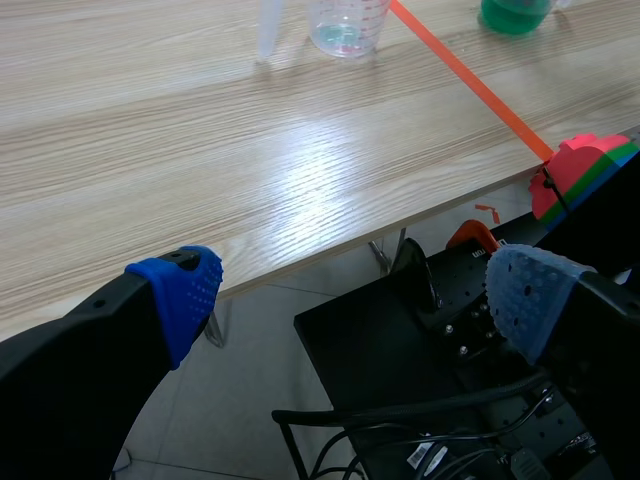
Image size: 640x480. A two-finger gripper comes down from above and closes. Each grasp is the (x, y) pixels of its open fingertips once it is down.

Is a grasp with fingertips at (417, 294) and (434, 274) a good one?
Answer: Yes

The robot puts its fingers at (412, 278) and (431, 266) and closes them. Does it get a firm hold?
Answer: Yes

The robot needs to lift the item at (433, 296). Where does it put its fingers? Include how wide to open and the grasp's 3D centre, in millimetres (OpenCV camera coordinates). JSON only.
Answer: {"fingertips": [[411, 278], [432, 267]], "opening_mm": 33, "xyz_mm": [130, 33, 520]}

